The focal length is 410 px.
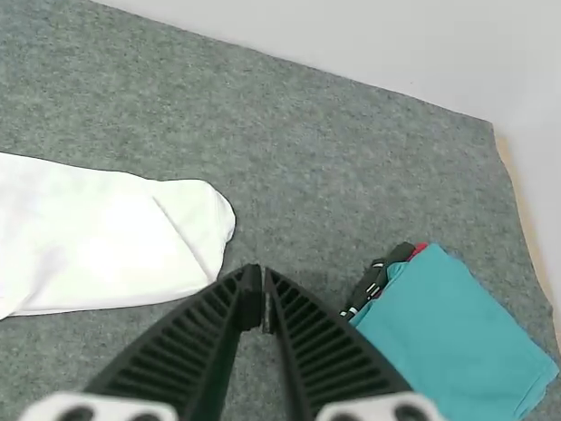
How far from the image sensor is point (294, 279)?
1.317 feet

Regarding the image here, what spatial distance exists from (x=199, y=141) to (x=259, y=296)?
0.338 metres

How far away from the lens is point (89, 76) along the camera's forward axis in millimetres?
428

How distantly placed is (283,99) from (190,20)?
148mm

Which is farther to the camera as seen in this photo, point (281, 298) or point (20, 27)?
point (20, 27)

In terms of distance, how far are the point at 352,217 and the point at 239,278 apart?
345mm

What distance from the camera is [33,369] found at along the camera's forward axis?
11.75 inches

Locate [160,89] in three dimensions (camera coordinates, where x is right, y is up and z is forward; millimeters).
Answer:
(-131, 133, 452)

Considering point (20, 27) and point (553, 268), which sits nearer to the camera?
point (20, 27)

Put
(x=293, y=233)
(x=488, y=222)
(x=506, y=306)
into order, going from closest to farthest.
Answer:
(x=293, y=233), (x=506, y=306), (x=488, y=222)

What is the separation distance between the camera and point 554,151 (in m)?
0.550

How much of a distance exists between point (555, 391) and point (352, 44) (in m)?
0.475

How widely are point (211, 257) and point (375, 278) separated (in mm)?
160

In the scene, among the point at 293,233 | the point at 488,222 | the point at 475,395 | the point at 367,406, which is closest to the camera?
the point at 367,406

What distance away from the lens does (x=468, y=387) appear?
0.323 m

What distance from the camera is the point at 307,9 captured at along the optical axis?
48.7 cm

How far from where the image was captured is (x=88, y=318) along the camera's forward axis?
1.070ft

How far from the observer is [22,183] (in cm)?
35.5

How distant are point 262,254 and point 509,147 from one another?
453mm

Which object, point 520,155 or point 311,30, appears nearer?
point 311,30

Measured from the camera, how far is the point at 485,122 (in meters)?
0.635

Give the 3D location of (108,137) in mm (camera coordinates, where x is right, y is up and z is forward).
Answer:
(-168, 71, 403)

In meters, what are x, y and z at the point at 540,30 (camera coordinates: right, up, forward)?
(0.318, 0.220, 0.491)
